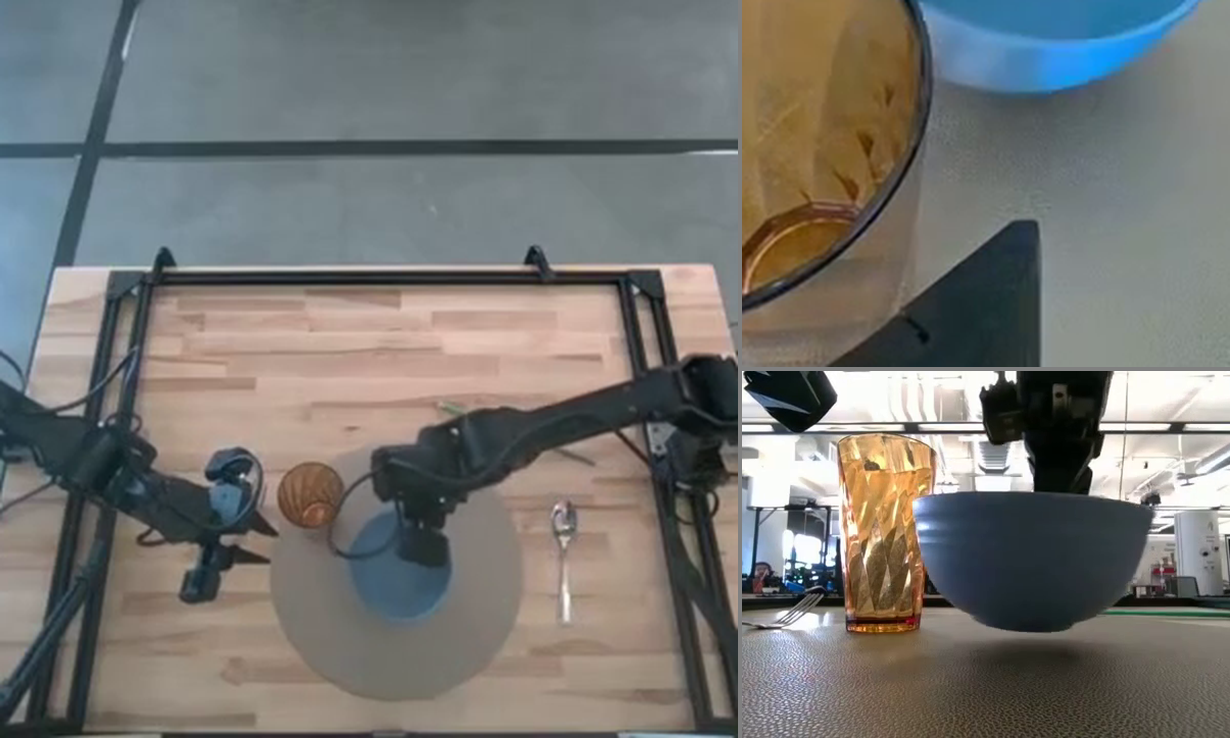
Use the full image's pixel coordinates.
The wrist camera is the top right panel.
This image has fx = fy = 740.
depth of pixel (908, 181)
Measure in cm. -> 13.7 cm
depth of pixel (1141, 5)
Measure in cm. -> 28.3 cm
depth of pixel (1174, 214)
Measure in cm. -> 29.6 cm
depth of pixel (1207, 99)
Measure in cm. -> 31.5 cm
depth of pixel (1141, 274)
Measure in cm. -> 28.7 cm
depth of pixel (1155, 102)
Measure in cm. -> 31.4 cm
